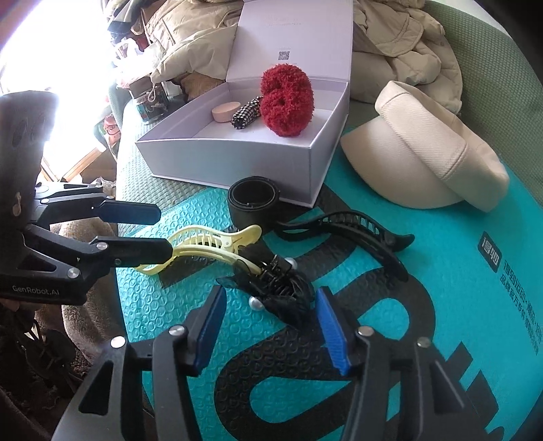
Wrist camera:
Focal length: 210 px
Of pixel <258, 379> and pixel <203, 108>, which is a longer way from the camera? Pixel <203, 108>
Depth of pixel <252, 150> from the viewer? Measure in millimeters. 154 mm
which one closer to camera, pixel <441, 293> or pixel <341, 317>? Pixel <341, 317>
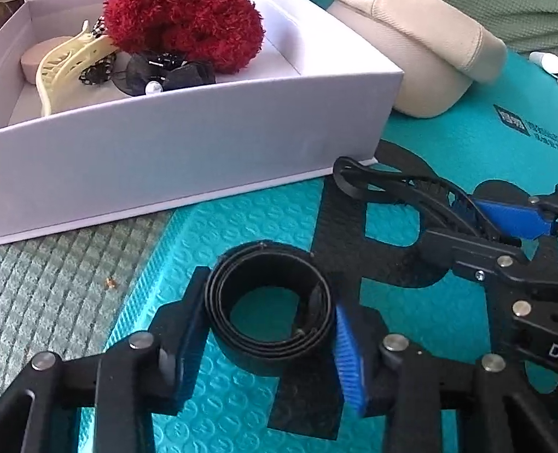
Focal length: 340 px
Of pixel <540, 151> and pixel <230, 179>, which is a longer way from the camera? Pixel <540, 151>
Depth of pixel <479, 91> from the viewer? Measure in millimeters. 291 mm
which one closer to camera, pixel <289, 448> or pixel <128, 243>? Pixel <289, 448>
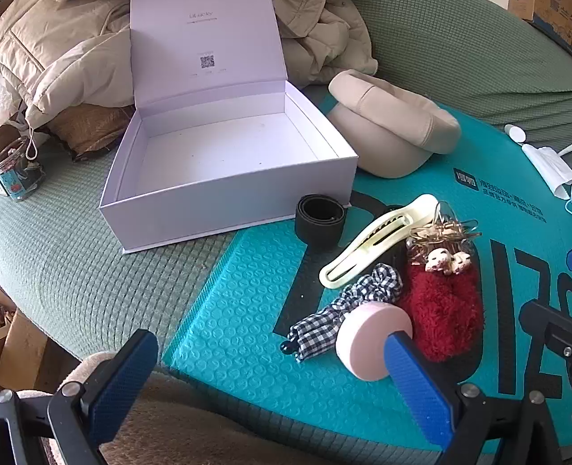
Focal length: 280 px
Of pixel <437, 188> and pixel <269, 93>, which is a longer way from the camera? Pixel <269, 93>
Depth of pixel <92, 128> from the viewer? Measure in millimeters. 333 mm
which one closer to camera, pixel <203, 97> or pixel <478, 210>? Pixel <478, 210>
